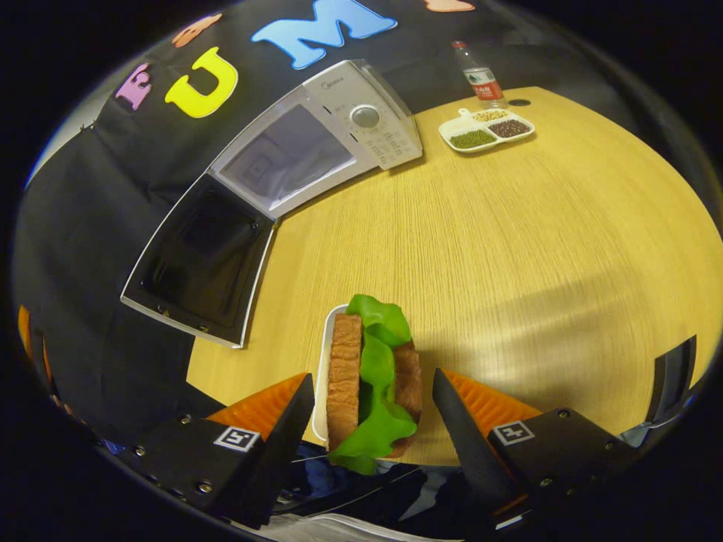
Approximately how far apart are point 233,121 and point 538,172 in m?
0.834

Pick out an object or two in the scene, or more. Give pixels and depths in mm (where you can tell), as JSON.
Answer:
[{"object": "bottle", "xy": [480, 76]}, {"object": "microwave oven", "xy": [327, 127], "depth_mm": 335}, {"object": "open door", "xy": [203, 260], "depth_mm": 376}, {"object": "sandwich", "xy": [373, 377]}, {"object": "white tray", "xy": [324, 368]}]

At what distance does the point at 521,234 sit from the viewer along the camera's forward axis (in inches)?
8.28

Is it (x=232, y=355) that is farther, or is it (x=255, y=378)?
(x=232, y=355)

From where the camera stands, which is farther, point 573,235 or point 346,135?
point 346,135

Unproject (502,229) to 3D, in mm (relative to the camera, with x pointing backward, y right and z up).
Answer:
(-226, 153, 52)

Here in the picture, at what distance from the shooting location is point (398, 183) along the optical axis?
37.3cm

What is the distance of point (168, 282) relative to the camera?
0.987ft

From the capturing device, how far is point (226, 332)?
373 millimetres

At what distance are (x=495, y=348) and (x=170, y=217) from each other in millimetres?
511

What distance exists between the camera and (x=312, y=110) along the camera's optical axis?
11.83 inches

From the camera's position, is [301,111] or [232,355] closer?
[301,111]

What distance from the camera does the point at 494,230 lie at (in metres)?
0.232

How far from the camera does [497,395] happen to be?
0.309 ft

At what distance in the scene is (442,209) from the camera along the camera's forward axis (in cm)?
29.0

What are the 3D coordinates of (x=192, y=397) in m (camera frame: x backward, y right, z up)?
(-0.598, -0.619, -0.511)

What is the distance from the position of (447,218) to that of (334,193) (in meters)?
0.281

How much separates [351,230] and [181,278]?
306 mm
